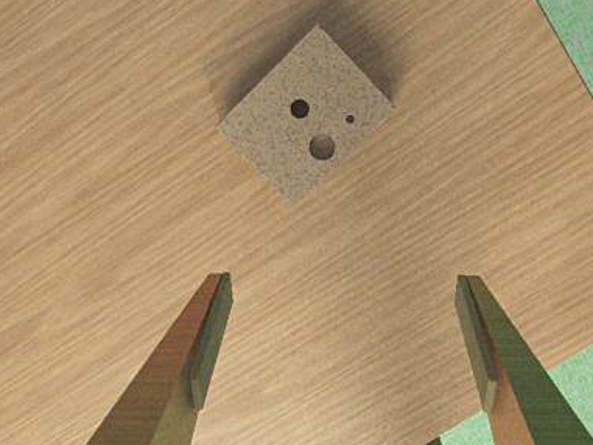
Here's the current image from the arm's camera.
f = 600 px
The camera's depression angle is 77 deg.
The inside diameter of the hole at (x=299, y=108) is 1.2cm.
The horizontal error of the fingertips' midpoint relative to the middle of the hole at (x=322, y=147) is 2.2cm.
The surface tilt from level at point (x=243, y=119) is 0 deg.
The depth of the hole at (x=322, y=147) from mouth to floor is 0.7cm.
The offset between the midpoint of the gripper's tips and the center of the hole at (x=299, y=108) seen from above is 4.8cm.
